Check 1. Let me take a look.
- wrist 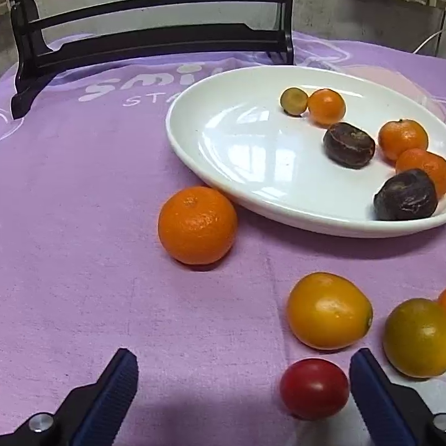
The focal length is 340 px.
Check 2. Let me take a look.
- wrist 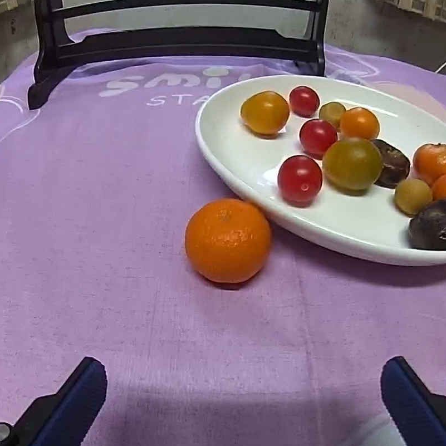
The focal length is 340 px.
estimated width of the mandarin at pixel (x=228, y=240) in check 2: 4.5 cm
